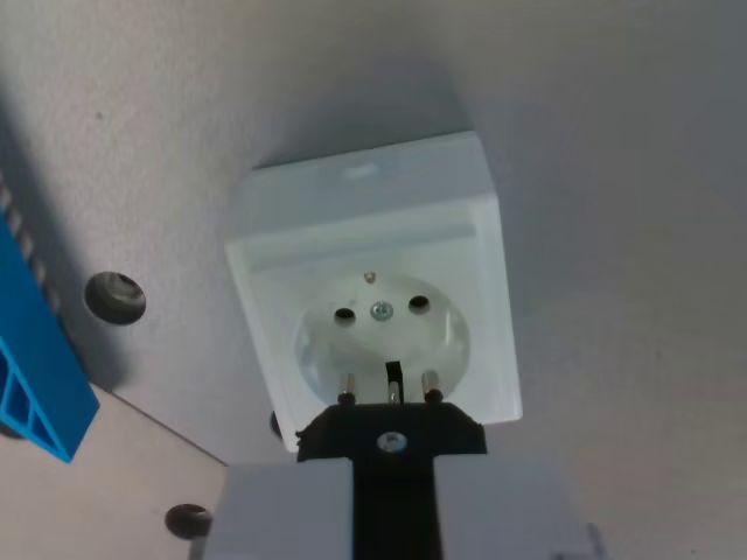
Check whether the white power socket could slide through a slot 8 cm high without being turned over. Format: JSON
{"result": true}
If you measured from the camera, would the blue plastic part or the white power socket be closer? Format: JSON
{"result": "white power socket"}
